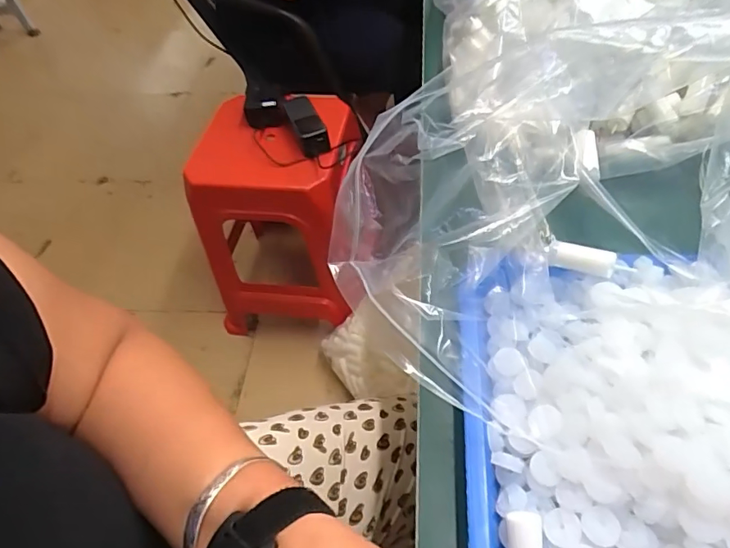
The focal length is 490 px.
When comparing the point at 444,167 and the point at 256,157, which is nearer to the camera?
the point at 444,167

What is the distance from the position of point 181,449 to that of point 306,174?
724 mm

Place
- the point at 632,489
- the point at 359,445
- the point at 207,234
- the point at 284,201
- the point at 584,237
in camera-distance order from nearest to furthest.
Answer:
the point at 632,489 < the point at 584,237 < the point at 359,445 < the point at 284,201 < the point at 207,234

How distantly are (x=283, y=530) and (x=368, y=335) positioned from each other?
0.805 meters

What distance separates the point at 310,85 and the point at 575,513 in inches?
47.09

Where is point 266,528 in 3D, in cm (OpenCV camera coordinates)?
(-4.6, 11.9, 23.5)

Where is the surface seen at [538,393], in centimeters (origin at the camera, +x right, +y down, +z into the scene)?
(11.5, 7.8, 31.8)

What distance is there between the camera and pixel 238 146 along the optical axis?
1.011 meters

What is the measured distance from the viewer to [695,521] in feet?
0.811

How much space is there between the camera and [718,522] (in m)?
0.243

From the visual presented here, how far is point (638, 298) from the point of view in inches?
13.56

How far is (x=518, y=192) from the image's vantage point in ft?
1.258

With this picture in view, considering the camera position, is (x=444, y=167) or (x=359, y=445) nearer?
(x=444, y=167)

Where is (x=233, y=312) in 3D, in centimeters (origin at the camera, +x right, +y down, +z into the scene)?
(-33.2, 9.8, 127.4)

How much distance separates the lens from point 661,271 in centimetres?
36.2

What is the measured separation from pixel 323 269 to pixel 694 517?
88.6cm

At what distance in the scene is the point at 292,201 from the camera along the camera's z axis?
0.947 metres

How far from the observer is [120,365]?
1.034ft

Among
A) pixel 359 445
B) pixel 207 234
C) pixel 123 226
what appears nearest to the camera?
pixel 359 445

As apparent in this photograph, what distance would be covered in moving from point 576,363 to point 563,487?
8.1cm

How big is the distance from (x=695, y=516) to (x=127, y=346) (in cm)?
34.5

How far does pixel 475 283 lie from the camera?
0.369 metres

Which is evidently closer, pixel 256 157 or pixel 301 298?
pixel 256 157
